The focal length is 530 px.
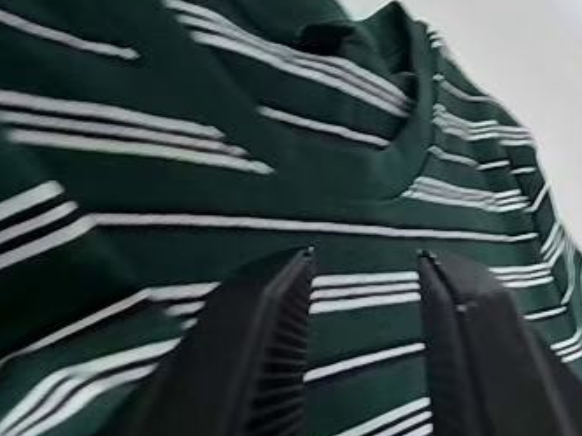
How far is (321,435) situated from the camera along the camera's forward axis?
124mm

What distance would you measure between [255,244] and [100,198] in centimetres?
3.8

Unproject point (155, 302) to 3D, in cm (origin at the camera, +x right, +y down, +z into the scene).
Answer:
(-2.5, 1.6, 10.5)

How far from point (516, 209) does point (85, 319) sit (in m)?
0.225

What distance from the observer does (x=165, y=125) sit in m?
0.125

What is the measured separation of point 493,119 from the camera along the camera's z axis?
281 millimetres

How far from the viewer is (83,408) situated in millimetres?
85

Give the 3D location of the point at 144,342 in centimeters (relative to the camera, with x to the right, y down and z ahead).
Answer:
(-2.5, 2.2, 9.9)

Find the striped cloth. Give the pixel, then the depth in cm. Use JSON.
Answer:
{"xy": [25, 140], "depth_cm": 10.1}

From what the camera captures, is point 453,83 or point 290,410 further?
point 453,83

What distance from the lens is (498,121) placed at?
0.284 metres

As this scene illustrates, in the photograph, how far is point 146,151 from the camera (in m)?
0.118

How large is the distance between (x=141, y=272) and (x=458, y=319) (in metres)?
0.063

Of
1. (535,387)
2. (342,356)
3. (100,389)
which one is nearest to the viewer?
(535,387)

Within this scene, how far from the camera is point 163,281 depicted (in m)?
0.108

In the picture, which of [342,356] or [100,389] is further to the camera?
[342,356]

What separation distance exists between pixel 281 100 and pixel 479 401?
123mm

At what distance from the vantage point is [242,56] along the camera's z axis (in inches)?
6.15
